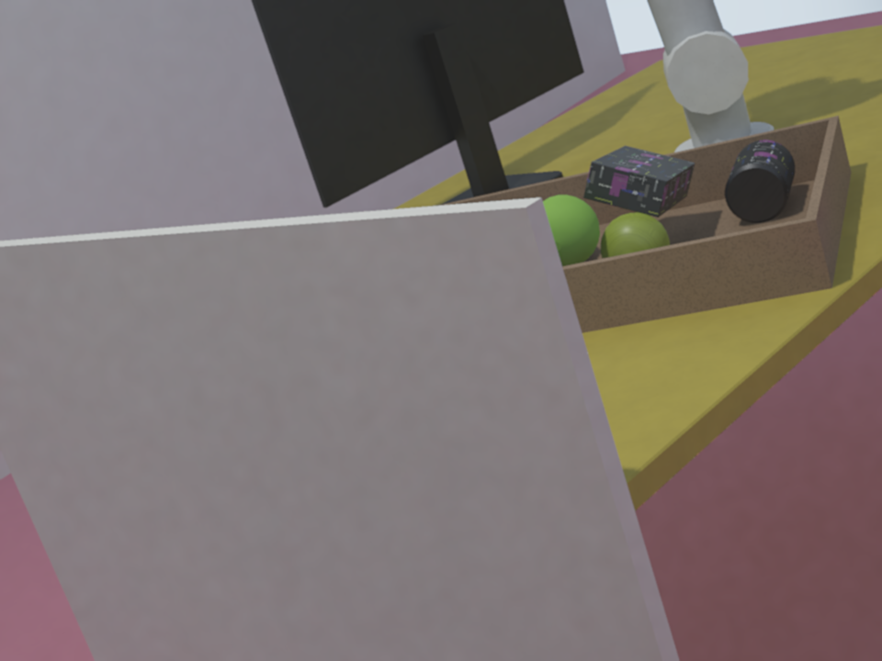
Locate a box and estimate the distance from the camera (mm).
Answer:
[638, 181], 1616 mm

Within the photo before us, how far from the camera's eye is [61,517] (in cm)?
187.5

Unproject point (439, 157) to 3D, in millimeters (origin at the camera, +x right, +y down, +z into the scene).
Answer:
(-5, -679, 5588)

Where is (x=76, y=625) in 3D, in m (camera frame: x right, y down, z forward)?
(-0.739, 0.599, 2.893)

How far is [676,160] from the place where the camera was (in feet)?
5.742

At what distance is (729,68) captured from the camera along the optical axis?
1912 mm

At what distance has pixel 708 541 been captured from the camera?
7.974 feet

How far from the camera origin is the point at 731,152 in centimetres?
181.4

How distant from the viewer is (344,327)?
1.289 m

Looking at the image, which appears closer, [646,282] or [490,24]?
[646,282]

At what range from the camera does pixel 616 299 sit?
151.7cm

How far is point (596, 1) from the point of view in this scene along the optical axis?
6.609 m

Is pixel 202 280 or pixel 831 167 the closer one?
pixel 202 280

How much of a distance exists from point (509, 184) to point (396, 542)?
0.988 metres

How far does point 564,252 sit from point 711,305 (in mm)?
187

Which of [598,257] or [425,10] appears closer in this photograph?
[598,257]

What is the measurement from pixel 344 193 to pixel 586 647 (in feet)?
3.070

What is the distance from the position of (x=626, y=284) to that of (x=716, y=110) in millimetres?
525
